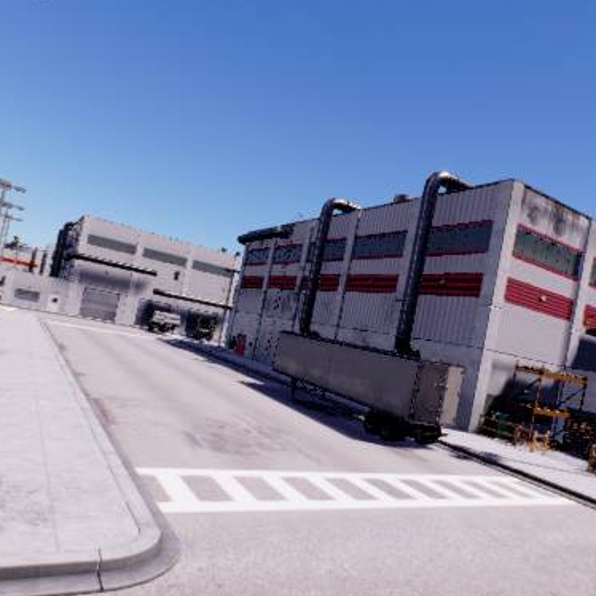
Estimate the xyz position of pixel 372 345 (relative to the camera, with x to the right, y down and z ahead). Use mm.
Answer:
(5743, 3646, 37949)

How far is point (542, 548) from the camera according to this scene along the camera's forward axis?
11599 millimetres

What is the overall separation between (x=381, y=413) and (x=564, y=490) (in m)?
8.38

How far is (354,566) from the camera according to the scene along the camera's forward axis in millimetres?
9110

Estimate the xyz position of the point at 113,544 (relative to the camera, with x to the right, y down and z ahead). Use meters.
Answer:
(-2.82, 3.86, 8.06)

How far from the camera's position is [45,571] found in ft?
23.6

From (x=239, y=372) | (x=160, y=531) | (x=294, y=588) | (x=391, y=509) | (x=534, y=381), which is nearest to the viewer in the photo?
(x=294, y=588)

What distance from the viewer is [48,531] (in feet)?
26.8

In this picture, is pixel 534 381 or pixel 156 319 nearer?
pixel 534 381

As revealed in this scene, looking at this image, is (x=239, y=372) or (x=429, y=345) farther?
(x=239, y=372)

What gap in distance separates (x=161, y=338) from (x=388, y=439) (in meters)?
49.2

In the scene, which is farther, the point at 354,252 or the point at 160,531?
the point at 354,252

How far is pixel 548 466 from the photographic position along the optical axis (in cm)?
2175

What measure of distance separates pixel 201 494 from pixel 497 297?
22.4 m

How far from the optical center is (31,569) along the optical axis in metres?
7.12

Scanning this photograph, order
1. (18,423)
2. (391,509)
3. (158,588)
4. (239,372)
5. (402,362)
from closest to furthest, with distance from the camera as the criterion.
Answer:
(158,588) → (391,509) → (18,423) → (402,362) → (239,372)

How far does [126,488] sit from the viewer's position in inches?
414

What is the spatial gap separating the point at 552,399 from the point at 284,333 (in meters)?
18.2

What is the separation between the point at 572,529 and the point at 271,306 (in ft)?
142

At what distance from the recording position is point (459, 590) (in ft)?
28.8

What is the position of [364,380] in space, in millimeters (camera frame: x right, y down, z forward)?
(3369, 4123, 24825)

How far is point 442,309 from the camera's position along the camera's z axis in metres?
32.1

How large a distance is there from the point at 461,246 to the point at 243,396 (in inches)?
648
